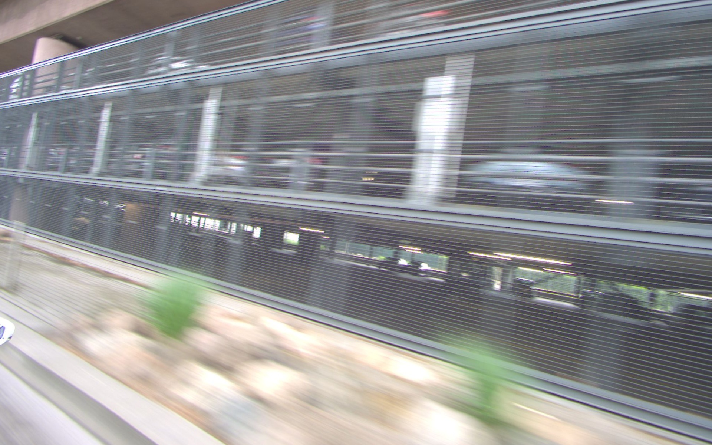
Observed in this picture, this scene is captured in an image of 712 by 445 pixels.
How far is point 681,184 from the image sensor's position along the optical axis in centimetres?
408

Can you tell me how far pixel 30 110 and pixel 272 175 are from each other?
41.4 ft

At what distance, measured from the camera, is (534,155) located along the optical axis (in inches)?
183

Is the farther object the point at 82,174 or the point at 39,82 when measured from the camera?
the point at 39,82

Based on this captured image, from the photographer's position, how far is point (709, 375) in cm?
919

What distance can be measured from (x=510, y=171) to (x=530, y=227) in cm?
136

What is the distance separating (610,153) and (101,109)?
490 inches

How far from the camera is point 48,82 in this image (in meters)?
12.7

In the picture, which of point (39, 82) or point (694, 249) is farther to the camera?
point (39, 82)

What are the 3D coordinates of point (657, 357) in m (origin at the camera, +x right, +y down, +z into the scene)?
(8.73, 3.51, 10.65)

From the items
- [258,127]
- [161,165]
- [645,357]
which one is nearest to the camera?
[258,127]

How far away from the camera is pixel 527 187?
558 centimetres

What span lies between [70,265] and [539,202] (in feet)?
30.8

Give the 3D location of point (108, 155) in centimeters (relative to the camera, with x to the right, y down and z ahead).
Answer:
(-684, -204, 1006)

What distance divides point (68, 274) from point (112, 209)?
3330mm

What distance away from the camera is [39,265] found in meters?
7.31

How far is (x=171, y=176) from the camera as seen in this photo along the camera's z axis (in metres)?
8.53

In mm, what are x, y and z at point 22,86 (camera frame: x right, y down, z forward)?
(-13000, -5448, 14209)

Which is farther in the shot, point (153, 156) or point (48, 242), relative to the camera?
point (48, 242)

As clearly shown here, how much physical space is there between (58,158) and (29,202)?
2142 mm

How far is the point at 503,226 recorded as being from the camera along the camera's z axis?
4720 mm

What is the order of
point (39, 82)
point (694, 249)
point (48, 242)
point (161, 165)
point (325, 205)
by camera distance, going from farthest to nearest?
point (39, 82) > point (48, 242) > point (161, 165) > point (325, 205) > point (694, 249)

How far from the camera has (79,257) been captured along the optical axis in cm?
943
